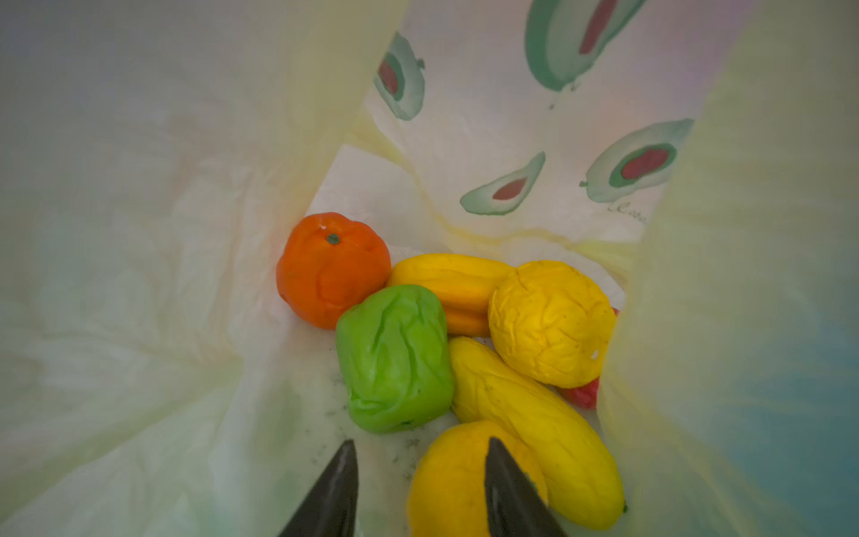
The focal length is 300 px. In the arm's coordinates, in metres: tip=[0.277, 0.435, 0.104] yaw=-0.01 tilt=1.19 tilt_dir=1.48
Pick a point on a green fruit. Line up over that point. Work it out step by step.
Green fruit: at (395, 358)
Where the gripper would land: (383, 503)
Offset right in the image ≈ -0.004 m
Offset up in the image ≈ 0.050 m
Image right, in the arm's axes = (cos(yaw), sin(yaw)) = (cos(-0.01), sin(-0.01)) = (1.000, -0.010)
Image up, in the arm's axes = (-sin(yaw), cos(yaw)) = (0.010, 1.000)
Move = offset right · image right + offset up · image up = -0.004 · (1.000, -0.010) + 0.050 · (0.010, 1.000) = (-0.004, 0.050) m
Target = tip + move = (0.277, 0.435) + (-0.004, 0.050) = (0.273, 0.485) m
Length of the move = √((-0.004)² + 0.050²) = 0.050 m
Already lined up (within 0.02 m)? 0.050 ≥ 0.02, so no
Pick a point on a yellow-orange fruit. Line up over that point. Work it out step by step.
Yellow-orange fruit: at (446, 483)
Where the gripper would land: (383, 503)
Offset right in the image ≈ 0.018 m
Offset up in the image ≈ -0.002 m
Image right, in the arm's axes = (cos(yaw), sin(yaw)) = (cos(-0.01), sin(-0.01)) = (1.000, -0.010)
Image up, in the arm's axes = (-sin(yaw), cos(yaw)) = (0.010, 1.000)
Move = offset right · image right + offset up · image up = 0.018 · (1.000, -0.010) + (-0.002) · (0.010, 1.000) = (0.018, -0.002) m
Target = tip + move = (0.277, 0.435) + (0.018, -0.002) = (0.295, 0.433) m
Length of the move = √(0.018² + (-0.002)²) = 0.018 m
Already lined up (within 0.02 m)? 0.018 < 0.02, so yes
